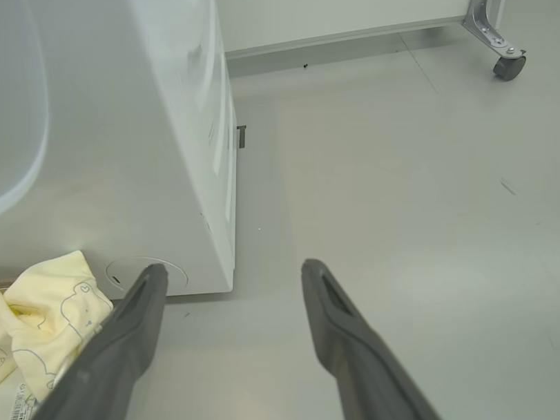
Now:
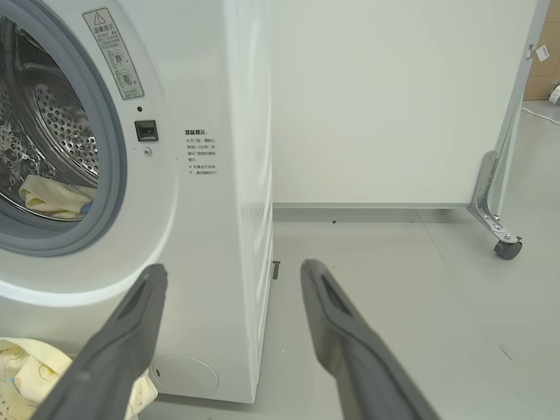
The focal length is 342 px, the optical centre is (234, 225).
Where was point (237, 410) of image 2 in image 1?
[214, 300]
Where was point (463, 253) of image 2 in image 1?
[457, 79]
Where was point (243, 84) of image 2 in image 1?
out of view
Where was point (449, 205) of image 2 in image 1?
[440, 21]
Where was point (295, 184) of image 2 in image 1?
[250, 21]
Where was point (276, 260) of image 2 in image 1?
[241, 125]
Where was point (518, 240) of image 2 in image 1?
[522, 53]
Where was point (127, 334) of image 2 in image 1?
on the gripper
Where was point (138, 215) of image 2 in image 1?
out of view
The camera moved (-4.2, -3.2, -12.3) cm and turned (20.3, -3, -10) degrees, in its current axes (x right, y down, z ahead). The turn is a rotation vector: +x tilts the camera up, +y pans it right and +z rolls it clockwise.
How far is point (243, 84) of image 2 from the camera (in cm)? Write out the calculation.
Match in image 1: out of view, so can't triangulate
Estimated depth ~ 34.3 cm
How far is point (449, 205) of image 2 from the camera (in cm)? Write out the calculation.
Match in image 1: (440, 21)
Lens distortion: too large to triangulate
Estimated depth ~ 101.3 cm
